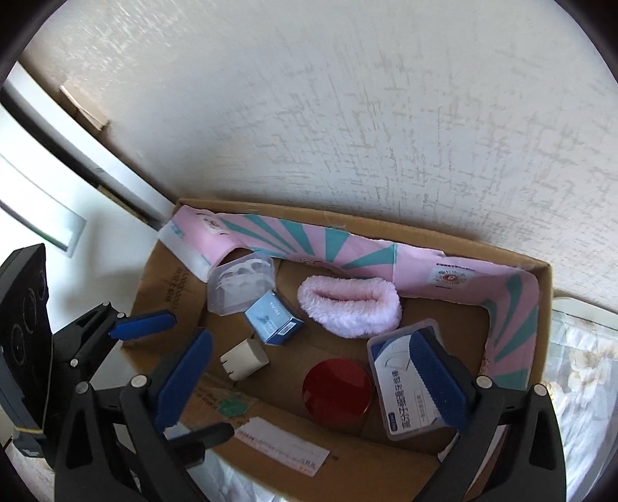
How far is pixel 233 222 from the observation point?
0.211m

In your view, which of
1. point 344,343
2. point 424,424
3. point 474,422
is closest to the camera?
point 474,422

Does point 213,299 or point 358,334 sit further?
point 213,299

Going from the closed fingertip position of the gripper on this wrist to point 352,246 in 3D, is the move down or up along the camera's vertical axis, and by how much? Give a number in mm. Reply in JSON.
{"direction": "up", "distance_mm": 43}

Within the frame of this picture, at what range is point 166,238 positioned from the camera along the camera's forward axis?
220 mm

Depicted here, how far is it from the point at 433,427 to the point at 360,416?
6.0cm

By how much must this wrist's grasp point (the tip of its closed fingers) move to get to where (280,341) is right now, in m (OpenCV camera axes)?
(-0.028, 0.045, 0.087)

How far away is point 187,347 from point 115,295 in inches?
9.77

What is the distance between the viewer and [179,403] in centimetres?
6.3

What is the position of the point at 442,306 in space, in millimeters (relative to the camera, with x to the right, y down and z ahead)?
(116, 43, 180)

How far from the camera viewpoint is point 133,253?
24.4cm

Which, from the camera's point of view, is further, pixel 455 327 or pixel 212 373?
pixel 212 373

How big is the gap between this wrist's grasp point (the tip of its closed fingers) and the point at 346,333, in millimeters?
62

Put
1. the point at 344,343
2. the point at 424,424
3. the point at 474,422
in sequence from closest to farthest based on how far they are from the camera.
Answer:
the point at 474,422, the point at 424,424, the point at 344,343

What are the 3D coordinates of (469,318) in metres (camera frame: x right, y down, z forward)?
(0.138, 0.053, 0.166)

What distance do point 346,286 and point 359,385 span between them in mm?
81

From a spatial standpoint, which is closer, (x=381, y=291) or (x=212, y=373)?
(x=381, y=291)

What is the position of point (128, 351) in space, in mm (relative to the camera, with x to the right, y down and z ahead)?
(-189, 100, 182)

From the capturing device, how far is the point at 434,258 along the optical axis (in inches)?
5.28

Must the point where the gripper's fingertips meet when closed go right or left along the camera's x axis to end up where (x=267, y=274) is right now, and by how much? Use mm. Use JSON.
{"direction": "left", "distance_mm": 43}

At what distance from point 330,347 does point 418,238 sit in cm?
12.7

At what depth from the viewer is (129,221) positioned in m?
0.230

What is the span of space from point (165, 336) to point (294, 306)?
6.13 inches

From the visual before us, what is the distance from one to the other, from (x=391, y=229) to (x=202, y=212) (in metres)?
0.177

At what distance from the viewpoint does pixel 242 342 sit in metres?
0.221

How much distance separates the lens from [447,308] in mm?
177

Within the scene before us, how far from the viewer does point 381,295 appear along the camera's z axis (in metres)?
0.168
